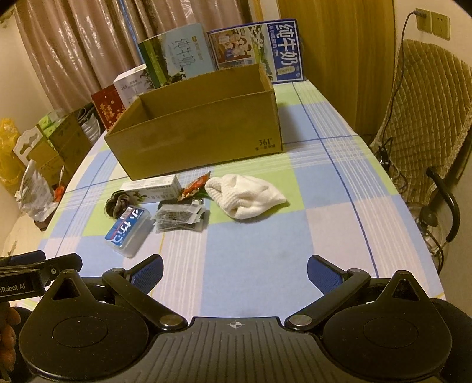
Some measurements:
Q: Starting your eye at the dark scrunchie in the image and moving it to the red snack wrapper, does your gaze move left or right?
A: Right.
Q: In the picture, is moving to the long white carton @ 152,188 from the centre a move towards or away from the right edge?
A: Away from.
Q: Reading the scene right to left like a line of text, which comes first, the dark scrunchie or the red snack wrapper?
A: The red snack wrapper.
